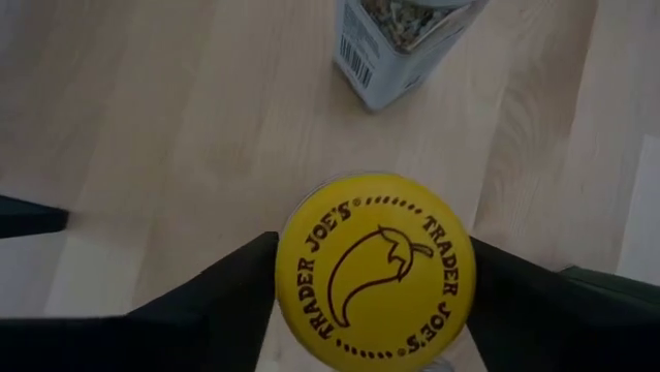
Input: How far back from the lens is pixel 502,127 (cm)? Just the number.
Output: 19.3
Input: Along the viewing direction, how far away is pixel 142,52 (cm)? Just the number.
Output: 18.8
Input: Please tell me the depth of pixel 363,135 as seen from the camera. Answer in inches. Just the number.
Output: 7.5
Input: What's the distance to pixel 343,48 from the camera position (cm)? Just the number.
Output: 15.6
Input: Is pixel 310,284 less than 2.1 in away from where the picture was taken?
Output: No.
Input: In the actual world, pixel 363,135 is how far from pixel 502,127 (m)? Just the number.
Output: 0.082
